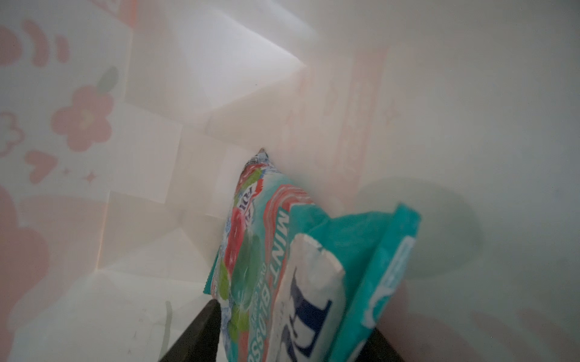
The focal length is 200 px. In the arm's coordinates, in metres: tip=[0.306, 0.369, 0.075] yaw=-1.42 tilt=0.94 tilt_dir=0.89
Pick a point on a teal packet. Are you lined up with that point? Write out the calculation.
Teal packet: pixel (260, 250)
Spot straight below the gripper: (276, 311)
Gap right in the picture ≈ -0.008 m
Gap up in the picture ≈ 0.026 m
Picture right, in the arm's axes = (cos(yaw), sin(yaw)) = (cos(-1.42), sin(-1.42)) = (0.150, -0.989)
Picture up, in the arm's axes = (-sin(yaw), cos(yaw)) = (0.989, 0.150)
Move = gap right × picture right + gap up × picture up = -0.008 × (0.150, -0.989) + 0.026 × (0.989, 0.150) = (0.025, 0.012) m
Target = tip + move = (0.306, 0.369) + (0.025, 0.012) = (0.331, 0.381) m
Distance to move = √(0.025² + 0.012²) = 0.028 m
Lined up (within 0.02 m)? 0.028 ≥ 0.02, so no
